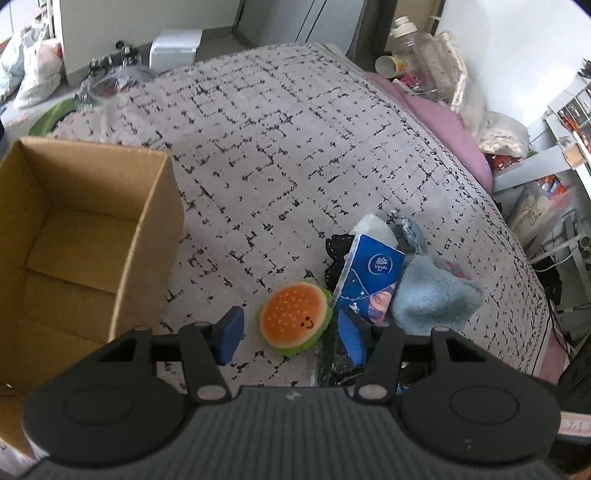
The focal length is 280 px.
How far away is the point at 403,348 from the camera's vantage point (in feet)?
0.279

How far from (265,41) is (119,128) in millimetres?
1206

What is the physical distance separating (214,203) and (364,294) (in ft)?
0.520

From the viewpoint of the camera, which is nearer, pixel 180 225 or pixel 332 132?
pixel 180 225

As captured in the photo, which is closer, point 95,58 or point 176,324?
point 176,324

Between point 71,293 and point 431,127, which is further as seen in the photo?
point 431,127

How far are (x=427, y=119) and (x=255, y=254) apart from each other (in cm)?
46.6

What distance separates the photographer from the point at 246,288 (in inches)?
8.92

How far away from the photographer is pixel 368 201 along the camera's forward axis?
306 millimetres

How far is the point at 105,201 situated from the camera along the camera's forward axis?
187 millimetres

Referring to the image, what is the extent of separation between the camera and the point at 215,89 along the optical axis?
30.2cm

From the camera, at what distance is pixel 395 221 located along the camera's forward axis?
0.948 feet

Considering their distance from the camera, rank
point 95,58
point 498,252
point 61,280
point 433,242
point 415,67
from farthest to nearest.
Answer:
point 95,58 → point 415,67 → point 498,252 → point 433,242 → point 61,280

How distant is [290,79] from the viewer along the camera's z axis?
35.1cm

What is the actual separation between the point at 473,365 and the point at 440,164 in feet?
1.349

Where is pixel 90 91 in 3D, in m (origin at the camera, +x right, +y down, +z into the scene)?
(-0.682, -0.527, 0.628)

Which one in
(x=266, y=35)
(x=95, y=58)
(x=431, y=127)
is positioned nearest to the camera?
(x=431, y=127)

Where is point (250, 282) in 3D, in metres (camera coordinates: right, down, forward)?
(-0.036, 0.030, 0.229)

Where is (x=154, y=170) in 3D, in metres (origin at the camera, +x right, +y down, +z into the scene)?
(-0.090, -0.050, 0.160)

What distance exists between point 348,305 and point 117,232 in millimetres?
206

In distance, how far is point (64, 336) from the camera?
0.509ft

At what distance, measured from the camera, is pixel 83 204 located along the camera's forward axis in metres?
0.189

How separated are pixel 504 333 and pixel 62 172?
535 millimetres
